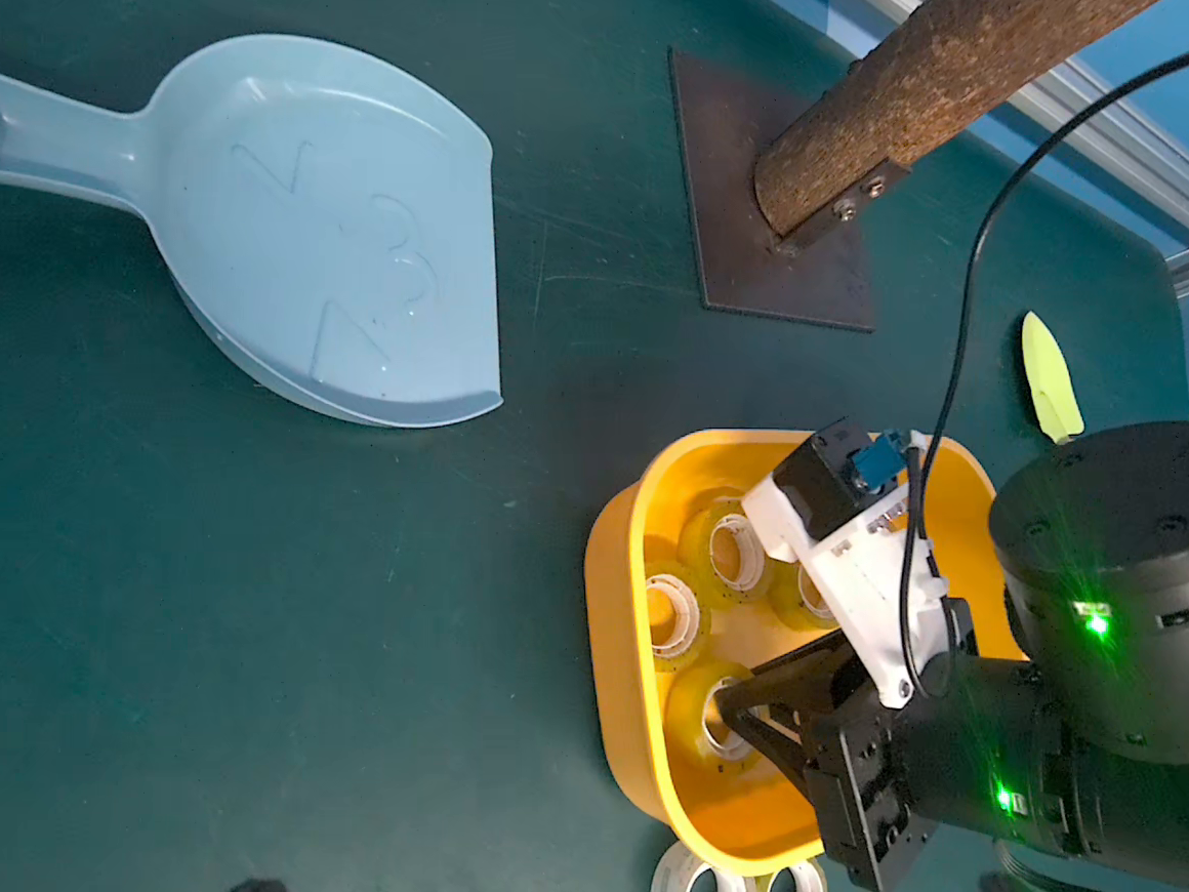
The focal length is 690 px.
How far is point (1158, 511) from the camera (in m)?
0.152
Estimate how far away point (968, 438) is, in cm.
48.0
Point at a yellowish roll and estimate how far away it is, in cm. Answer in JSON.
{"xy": [719, 550], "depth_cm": 33.9}
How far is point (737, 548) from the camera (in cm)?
34.3
